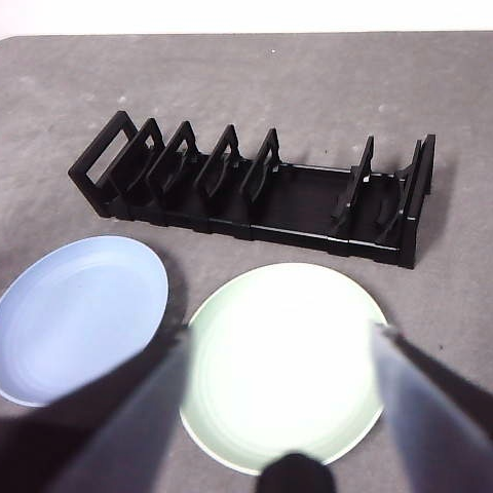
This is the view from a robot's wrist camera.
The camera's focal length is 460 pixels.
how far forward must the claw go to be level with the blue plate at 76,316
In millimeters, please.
~330 mm
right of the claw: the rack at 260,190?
no
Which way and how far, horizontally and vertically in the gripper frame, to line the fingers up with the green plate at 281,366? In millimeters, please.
7 mm to the left; 190 mm down
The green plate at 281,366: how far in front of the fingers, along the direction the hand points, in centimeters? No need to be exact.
~25 cm
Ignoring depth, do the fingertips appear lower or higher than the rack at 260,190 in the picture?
lower
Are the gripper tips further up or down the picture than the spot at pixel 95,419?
up
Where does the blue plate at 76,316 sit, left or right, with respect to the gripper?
left
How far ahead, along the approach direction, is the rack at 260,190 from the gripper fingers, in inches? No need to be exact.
~16 in
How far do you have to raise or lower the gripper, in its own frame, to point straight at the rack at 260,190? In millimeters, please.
65 mm down
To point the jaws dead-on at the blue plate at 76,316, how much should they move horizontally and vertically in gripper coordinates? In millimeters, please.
231 mm to the left; 184 mm down
